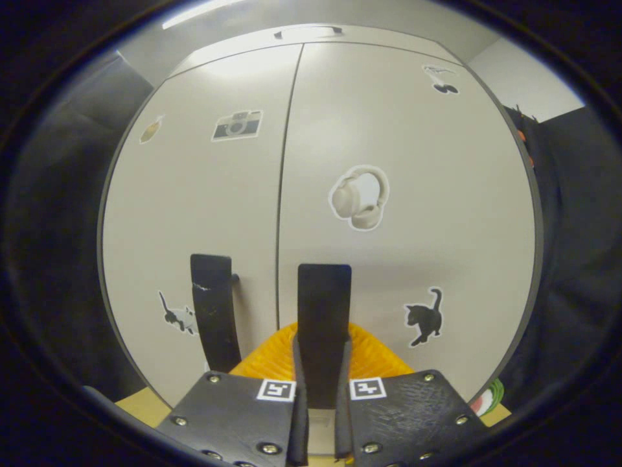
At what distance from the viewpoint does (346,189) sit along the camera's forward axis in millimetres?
143

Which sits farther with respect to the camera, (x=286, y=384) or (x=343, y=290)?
(x=343, y=290)

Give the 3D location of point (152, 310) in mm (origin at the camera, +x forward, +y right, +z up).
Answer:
(163, -176, -93)

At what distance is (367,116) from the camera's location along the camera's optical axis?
0.143m

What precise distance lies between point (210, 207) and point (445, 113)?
234 millimetres

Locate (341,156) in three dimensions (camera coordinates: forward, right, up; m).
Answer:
(0.144, 0.022, 0.065)

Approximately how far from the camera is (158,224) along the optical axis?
0.542 ft

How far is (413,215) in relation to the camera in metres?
0.136

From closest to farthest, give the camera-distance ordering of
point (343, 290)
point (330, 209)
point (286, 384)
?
1. point (286, 384)
2. point (343, 290)
3. point (330, 209)

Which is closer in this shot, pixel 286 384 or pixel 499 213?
pixel 286 384

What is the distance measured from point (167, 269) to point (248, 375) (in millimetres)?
146

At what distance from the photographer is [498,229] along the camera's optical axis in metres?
0.125

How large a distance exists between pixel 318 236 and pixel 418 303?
9.6 cm

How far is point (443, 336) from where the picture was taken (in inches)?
5.07

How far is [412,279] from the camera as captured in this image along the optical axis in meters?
0.135

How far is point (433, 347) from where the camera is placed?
13.0cm

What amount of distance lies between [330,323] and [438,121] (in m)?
0.204

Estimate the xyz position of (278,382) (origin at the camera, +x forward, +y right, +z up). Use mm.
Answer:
(62, -14, -67)

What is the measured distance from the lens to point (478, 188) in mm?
129

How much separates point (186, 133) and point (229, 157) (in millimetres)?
81

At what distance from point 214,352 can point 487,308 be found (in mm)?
228

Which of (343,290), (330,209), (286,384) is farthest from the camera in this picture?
(330,209)

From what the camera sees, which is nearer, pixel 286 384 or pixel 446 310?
pixel 286 384
